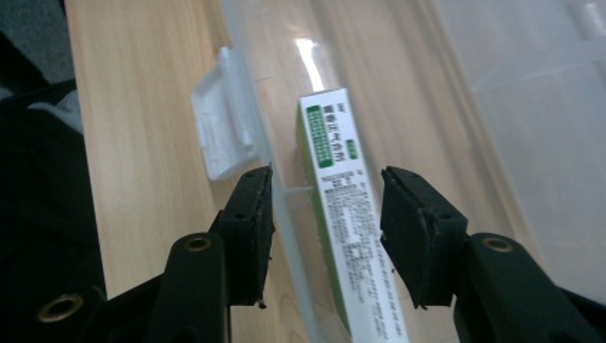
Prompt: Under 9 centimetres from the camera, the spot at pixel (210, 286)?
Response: Yes

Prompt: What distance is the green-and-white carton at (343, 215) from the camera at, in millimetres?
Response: ~164 millimetres

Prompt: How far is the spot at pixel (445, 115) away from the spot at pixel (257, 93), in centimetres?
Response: ~16.8 centimetres

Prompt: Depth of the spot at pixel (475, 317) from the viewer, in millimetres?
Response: ~64 millimetres

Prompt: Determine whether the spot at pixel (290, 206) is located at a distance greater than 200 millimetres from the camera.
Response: Yes

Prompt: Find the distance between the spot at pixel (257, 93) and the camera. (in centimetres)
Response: ~27.7 centimetres

